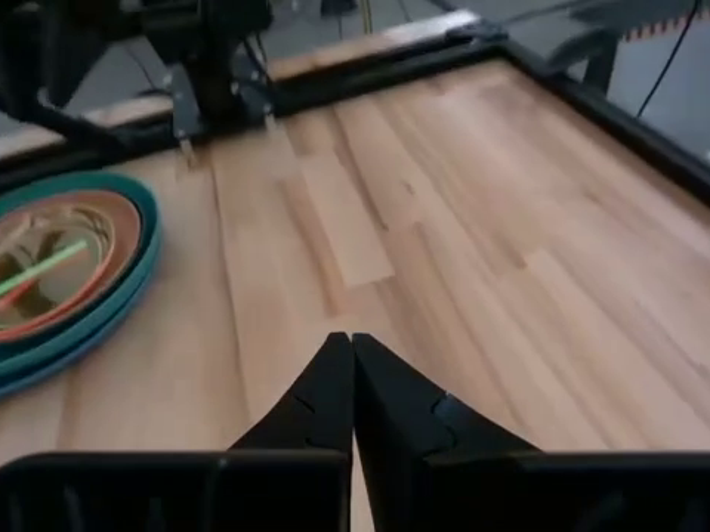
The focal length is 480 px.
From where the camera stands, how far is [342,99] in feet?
2.038

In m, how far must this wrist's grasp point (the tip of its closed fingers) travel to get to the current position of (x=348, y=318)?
0.262

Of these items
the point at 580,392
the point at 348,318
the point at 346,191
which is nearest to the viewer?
the point at 580,392

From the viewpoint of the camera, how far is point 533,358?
0.331 m

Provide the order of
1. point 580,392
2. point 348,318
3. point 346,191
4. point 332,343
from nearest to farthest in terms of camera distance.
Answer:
point 332,343 → point 580,392 → point 348,318 → point 346,191

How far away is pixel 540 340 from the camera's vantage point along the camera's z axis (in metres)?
0.340

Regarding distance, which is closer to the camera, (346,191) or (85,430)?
(85,430)

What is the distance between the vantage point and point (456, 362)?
1.095 ft

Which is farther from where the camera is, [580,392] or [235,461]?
[580,392]

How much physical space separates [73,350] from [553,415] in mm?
344

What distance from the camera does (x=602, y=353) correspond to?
0.328m

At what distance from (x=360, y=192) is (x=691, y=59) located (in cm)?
238.1

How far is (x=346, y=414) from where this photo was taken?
0.223ft

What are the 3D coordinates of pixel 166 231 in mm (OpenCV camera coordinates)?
(-192, -35, 474)

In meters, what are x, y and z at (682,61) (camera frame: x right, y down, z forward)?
(1.407, -0.884, 2.196)

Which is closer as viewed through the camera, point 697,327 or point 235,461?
point 235,461

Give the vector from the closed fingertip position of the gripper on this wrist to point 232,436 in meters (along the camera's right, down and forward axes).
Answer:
(-0.081, 0.093, 0.200)

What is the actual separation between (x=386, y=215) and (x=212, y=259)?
0.168 metres

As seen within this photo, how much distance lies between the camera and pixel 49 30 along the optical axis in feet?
0.882

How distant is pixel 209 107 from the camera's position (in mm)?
578

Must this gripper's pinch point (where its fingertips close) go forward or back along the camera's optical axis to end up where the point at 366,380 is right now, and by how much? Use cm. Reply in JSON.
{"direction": "back", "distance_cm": 2.5}

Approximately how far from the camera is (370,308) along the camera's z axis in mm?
375

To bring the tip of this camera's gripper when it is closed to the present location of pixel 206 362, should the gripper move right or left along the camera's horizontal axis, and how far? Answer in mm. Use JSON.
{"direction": "left", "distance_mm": 113}

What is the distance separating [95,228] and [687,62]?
255.7 centimetres

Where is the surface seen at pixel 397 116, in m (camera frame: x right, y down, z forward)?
(0.049, -0.178, 0.577)

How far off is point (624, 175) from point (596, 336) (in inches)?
7.53

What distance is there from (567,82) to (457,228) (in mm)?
253
